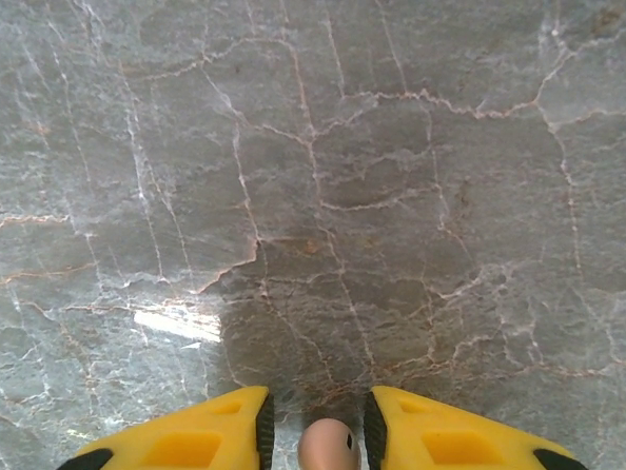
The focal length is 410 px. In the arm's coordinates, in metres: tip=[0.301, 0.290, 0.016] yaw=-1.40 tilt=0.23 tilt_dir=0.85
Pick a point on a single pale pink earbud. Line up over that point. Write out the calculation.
Single pale pink earbud: pixel (331, 459)
Going straight down, the gripper lands at: (320, 404)
Offset right in the picture ~ 0.004 m
Offset up in the picture ~ -0.008 m
Picture right, in the arm's axes = (cos(yaw), sin(yaw)) = (cos(-1.40), sin(-1.40)) = (0.170, -0.985)
Picture up, in the arm's axes = (-sin(yaw), cos(yaw)) = (0.985, 0.170)
Move = offset right * picture right + offset up * picture up = 0.004 * (0.170, -0.985) + (-0.008) * (0.985, 0.170) = (-0.007, -0.005) m
Goal = tip + move = (0.301, 0.290) + (-0.007, -0.005) = (0.294, 0.285) m
Distance to move = sqrt((-0.007)**2 + (-0.005)**2) = 0.009 m
Lined up to begin with (within 0.02 m)? 0.009 < 0.02, so yes
